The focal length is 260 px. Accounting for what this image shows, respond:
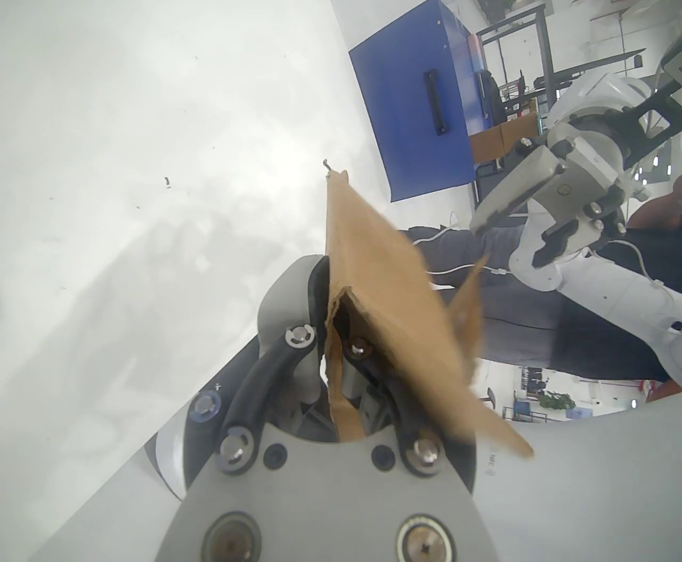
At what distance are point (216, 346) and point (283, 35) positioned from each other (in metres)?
0.505

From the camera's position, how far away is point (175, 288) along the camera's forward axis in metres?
0.272

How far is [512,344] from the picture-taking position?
0.702 m

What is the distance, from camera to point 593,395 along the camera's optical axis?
5.214 meters

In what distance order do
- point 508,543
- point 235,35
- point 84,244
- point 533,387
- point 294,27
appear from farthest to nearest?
point 533,387, point 294,27, point 235,35, point 508,543, point 84,244

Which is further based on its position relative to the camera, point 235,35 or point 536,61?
point 536,61

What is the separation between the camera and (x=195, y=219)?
0.956 feet

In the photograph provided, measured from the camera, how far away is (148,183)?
0.255 meters

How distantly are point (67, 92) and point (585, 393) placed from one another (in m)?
8.195

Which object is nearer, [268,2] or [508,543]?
[508,543]

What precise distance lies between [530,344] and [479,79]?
0.994m

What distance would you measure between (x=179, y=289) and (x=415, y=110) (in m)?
0.659

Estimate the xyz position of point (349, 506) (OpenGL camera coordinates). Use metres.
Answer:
(0.004, -0.049, -0.053)

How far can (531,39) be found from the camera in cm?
378.7

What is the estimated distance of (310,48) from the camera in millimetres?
457

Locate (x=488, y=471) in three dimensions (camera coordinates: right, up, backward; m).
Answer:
(0.211, -0.255, -0.325)

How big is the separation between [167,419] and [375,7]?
3.353 m

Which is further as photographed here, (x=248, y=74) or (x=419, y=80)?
(x=419, y=80)

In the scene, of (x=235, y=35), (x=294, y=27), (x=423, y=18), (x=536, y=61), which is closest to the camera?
(x=235, y=35)

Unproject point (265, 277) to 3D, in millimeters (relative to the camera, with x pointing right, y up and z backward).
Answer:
(-93, 6, -363)

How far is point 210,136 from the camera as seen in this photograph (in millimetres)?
307

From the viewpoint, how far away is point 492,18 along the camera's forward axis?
4.754m

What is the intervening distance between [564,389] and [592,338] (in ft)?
23.166
